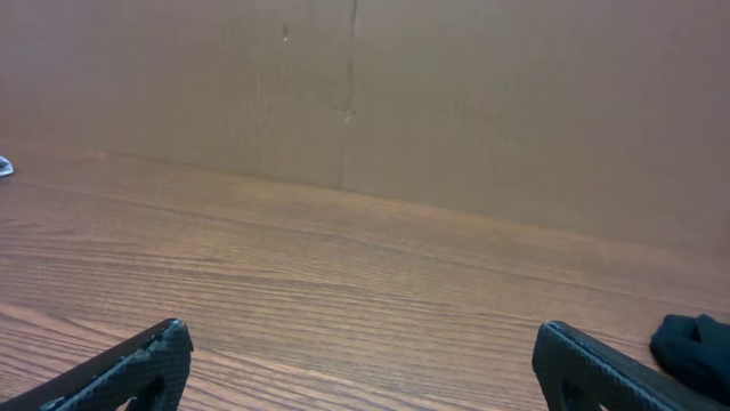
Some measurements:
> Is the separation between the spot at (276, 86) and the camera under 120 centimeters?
Yes
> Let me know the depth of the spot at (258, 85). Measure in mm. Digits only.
590
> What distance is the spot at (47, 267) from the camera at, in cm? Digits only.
38.3
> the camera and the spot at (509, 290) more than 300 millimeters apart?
Yes
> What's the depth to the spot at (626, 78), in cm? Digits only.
51.2
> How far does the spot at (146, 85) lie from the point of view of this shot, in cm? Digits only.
61.7
